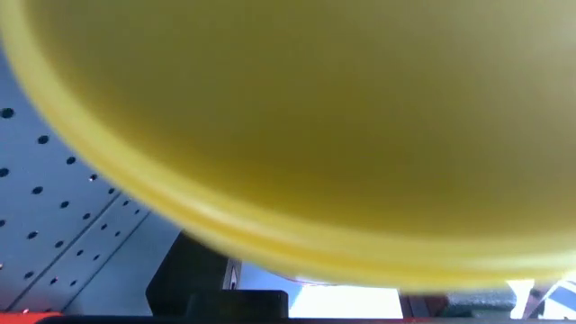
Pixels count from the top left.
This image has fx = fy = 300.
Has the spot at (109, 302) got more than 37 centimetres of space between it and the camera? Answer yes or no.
No
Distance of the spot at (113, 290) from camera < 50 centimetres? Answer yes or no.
Yes
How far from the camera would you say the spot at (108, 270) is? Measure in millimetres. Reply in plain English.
From the lens, the spot at (108, 270) is about 264 millimetres away.
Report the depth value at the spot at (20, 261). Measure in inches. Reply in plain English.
The camera sees the spot at (20, 261) at a depth of 7.6 inches.
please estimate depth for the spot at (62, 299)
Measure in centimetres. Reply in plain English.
Seen from the camera, the spot at (62, 299) lies at a depth of 24.0 centimetres.
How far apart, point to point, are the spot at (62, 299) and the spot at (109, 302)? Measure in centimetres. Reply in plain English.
The vector from the spot at (62, 299) to the spot at (109, 302) has a length of 3.4 centimetres.
